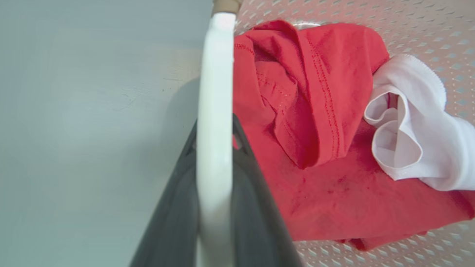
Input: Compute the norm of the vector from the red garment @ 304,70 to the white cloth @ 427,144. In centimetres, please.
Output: Straight line: 10.9 centimetres.
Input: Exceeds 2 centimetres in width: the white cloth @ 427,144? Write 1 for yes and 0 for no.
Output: 1
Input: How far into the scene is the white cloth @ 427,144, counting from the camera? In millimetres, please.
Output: Depth: 171 millimetres.
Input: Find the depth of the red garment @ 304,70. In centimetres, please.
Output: About 17.1 centimetres.
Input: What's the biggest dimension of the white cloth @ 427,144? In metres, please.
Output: close to 0.106 metres
